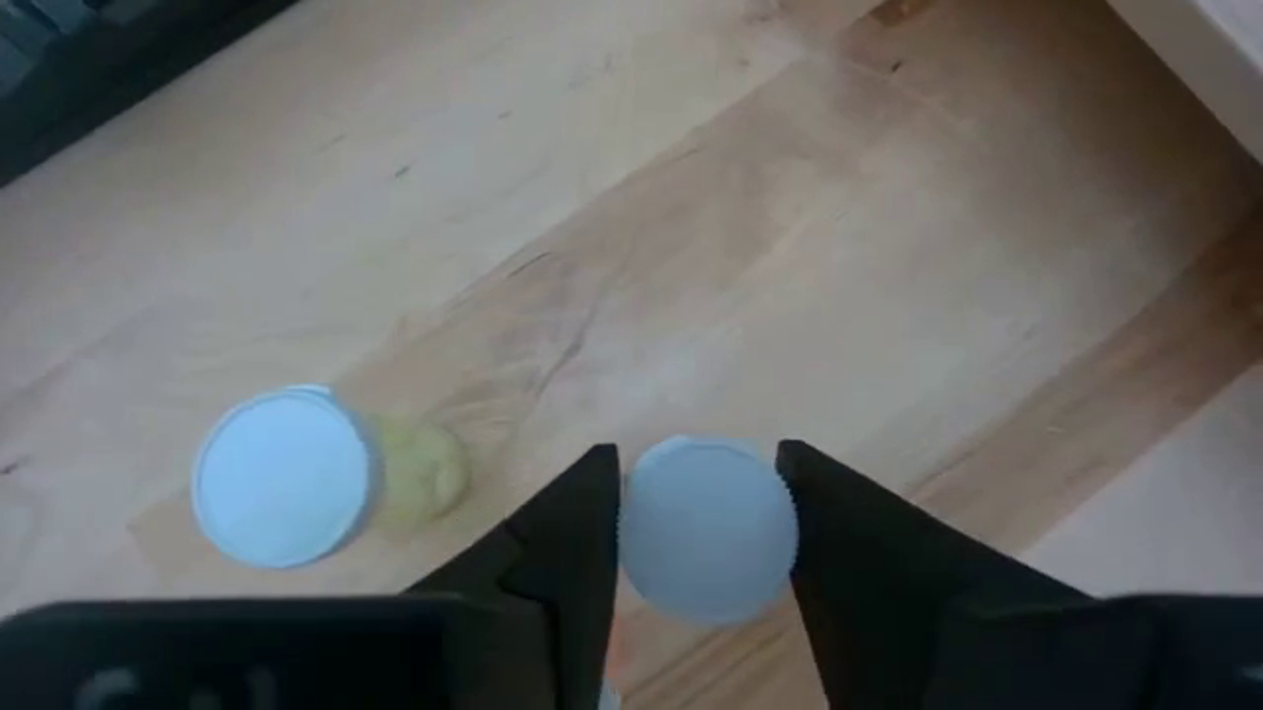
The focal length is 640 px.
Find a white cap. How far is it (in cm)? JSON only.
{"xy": [287, 460], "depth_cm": 9.2}
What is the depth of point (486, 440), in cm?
15.4
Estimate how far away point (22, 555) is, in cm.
15.0
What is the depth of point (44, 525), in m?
0.15
